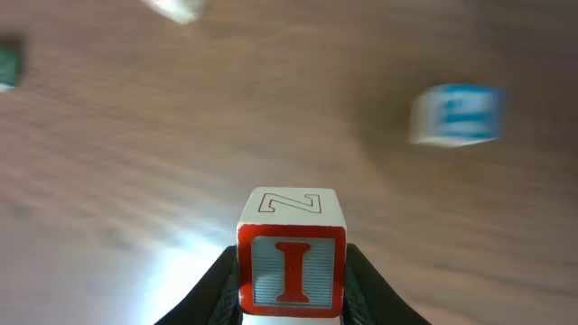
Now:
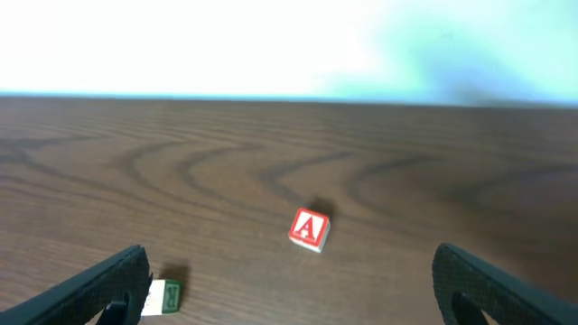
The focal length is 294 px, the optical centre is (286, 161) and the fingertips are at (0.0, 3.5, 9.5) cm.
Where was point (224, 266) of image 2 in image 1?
[69, 40]
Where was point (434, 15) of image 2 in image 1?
out of view
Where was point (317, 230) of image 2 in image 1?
out of view
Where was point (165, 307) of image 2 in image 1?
out of view
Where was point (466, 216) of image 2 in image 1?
out of view
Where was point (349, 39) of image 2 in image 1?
out of view
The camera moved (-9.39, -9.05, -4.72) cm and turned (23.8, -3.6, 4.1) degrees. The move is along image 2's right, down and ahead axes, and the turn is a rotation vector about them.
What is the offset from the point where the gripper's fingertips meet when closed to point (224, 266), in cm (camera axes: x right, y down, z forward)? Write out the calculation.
Match in image 1: (69, 40)
Lens distortion: small
Without the rotation = (69, 40) rotated by (-23.8, 3.6, -4.1) degrees = (106, 184)
Disparity in x = 106 - 224 = -118 px
Pixels from centre = 106 - 286 = -180 px
Depth = (focal length * move right - pixels from centre * move ahead) / disparity = (294 * (-9.39) - (-180) * (-4.72)) / (-118) = (-2760.66 - 849.6) / (-118) = -3610.26 / (-118) = 30.6 cm
Right of the camera = (x - centre x) * depth / focal length = (224 - 286) * 30.6 / 294 = -6.5 cm
Down from the camera = (y - centre y) * depth / focal length = (266 - 161) * 30.6 / 294 = 10.9 cm
Offset = (right, down, depth) - fingertips = (-6.5, 10.9, 30.6) - (0.0, 3.5, 9.5) = (-6.5, 7.4, 21.1) cm
Is that point where the fingertips would close? no
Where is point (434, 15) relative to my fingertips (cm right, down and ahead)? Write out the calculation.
Match in image 1: out of view, so can't triangulate
Depth: about 26.0 cm
Right of the camera: about 13.3 cm
Down from the camera: about -13.0 cm
Offset = (right, down, depth) - fingertips = (13.3, -13.0, 26.0) - (0.0, 3.5, 9.5) = (13.3, -16.5, 16.5) cm
Is that point where the fingertips would close? no
